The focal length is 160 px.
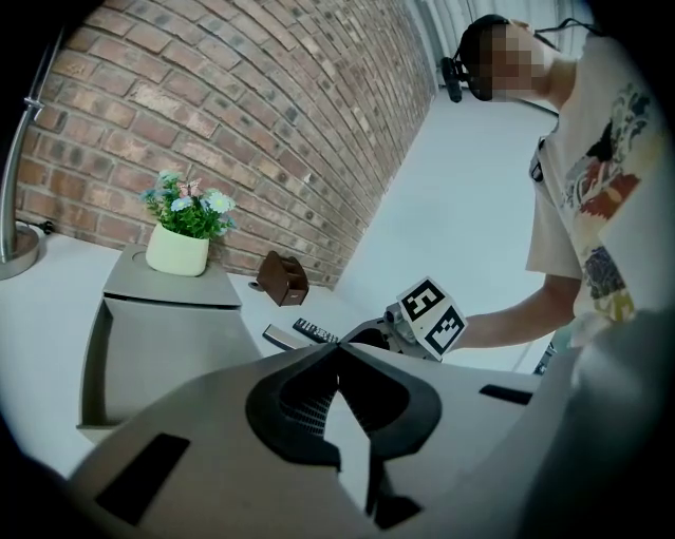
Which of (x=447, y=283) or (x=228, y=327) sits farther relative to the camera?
(x=447, y=283)

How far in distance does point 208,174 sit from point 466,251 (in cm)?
103.3

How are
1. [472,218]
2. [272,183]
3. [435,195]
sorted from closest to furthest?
[272,183] < [472,218] < [435,195]

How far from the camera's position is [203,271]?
29.5cm

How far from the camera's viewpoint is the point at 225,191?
344 millimetres

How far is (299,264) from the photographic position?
55.8cm

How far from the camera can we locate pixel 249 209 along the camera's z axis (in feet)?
1.37

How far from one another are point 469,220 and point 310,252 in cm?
82.1

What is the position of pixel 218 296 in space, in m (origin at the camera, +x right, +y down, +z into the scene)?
(-0.224, 0.052, 0.258)

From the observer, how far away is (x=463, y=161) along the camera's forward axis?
698 millimetres

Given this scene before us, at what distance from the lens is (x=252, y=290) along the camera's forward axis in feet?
1.47

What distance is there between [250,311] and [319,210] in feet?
1.49

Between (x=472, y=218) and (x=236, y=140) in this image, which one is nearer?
(x=236, y=140)

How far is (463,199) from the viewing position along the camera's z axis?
0.69 m

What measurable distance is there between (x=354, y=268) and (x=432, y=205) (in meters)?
0.58

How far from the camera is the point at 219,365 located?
0.18 metres

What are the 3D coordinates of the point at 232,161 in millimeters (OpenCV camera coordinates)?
(-267, -276, 318)

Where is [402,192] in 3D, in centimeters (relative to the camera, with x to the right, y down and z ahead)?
(39.3, -46.2, 86.6)

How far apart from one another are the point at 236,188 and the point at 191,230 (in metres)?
0.20

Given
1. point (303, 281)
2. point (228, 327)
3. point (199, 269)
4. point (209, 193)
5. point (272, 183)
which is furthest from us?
point (303, 281)

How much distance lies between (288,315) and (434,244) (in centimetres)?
76.3

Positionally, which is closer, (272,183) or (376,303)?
(272,183)

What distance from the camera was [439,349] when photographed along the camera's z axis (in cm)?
16.9
